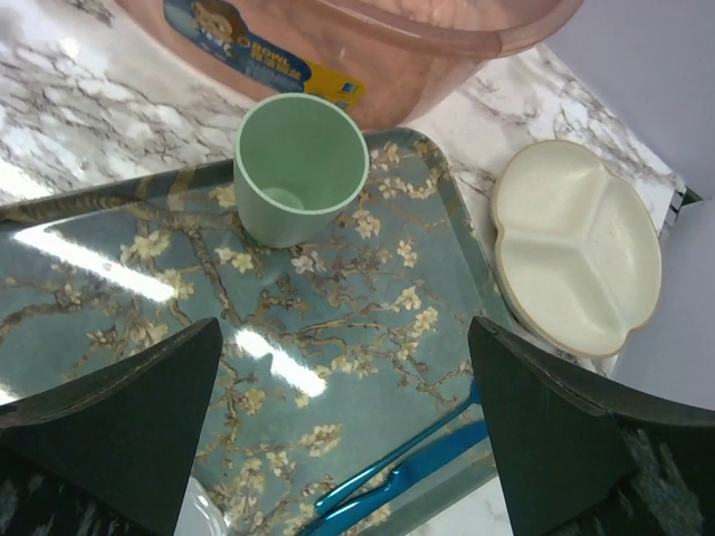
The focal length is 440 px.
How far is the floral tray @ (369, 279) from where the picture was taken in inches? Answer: 14.4 in
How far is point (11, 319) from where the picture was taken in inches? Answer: 10.8 in
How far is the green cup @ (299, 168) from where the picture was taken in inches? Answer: 12.4 in
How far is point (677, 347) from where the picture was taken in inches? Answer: 17.9 in
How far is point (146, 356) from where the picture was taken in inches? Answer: 4.2 in
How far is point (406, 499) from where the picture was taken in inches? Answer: 13.3 in
